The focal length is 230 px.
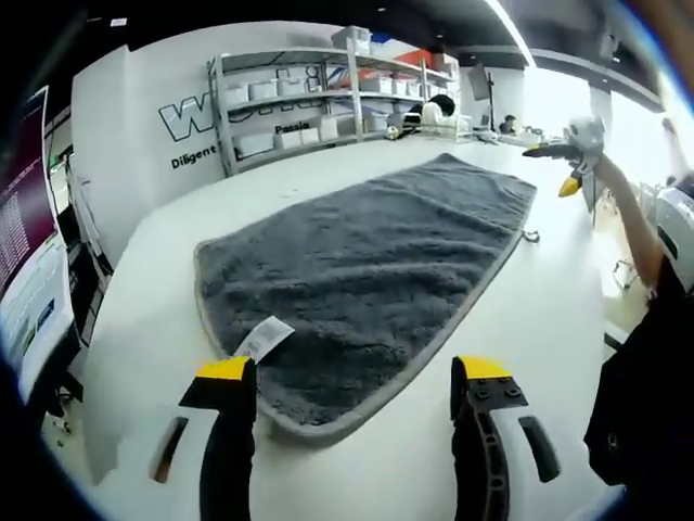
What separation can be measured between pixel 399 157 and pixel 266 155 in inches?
71.86

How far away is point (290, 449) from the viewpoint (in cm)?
9.5

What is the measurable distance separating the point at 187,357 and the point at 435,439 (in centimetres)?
20.2

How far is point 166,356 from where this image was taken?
150mm

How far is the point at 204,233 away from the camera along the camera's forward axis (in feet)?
1.22

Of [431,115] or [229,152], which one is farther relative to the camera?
[229,152]

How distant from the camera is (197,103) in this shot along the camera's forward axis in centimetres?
163.2

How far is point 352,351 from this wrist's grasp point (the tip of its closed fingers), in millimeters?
28

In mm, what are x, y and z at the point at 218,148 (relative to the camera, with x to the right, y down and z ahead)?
(-1474, -1231, 2023)

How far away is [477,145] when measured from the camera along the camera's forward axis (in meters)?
1.06

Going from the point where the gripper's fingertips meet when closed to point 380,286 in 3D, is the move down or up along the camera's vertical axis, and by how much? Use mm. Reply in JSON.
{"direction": "up", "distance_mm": 27}

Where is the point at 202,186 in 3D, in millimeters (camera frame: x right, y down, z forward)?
(-1653, -810, 2066)

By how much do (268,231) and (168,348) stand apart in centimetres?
20.8

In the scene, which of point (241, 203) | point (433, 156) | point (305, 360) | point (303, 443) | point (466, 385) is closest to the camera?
point (466, 385)

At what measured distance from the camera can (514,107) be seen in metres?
3.44

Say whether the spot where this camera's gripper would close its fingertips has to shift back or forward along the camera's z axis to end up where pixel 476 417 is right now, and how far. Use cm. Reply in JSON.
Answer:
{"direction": "back", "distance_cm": 6.8}

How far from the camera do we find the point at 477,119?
157.52 inches

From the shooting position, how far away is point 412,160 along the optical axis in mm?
687

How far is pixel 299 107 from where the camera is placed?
2.45m

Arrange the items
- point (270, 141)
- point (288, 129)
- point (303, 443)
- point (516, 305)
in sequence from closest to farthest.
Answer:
point (303, 443)
point (516, 305)
point (270, 141)
point (288, 129)

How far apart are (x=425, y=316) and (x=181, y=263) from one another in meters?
0.35

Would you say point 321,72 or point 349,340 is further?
point 321,72

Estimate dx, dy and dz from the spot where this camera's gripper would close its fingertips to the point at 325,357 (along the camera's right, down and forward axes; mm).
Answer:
(-15, 16, 22)

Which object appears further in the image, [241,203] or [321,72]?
[321,72]

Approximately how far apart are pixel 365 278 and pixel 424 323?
7.1 centimetres

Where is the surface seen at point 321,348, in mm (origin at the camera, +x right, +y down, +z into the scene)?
(-21, 63, 152)

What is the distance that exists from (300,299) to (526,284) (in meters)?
0.22
